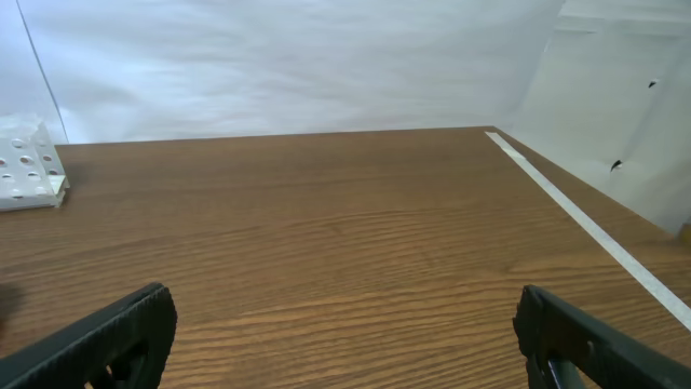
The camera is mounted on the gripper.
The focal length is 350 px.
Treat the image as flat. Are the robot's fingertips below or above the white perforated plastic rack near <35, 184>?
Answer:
Below.
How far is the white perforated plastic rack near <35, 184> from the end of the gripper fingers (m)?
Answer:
0.442 meters.
